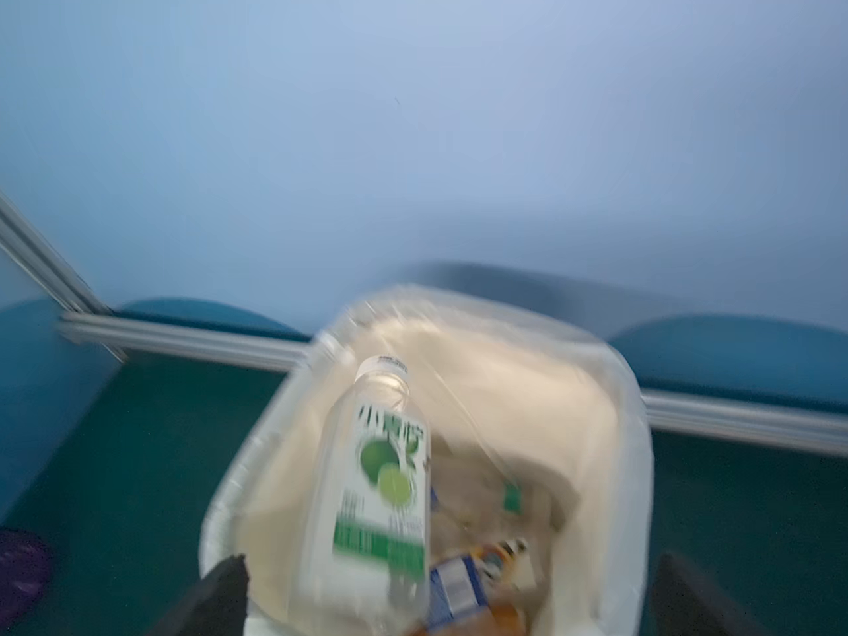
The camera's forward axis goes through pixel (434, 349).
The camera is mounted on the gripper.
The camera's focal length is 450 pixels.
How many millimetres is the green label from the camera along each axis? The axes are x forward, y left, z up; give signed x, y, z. (308, 46, -110)
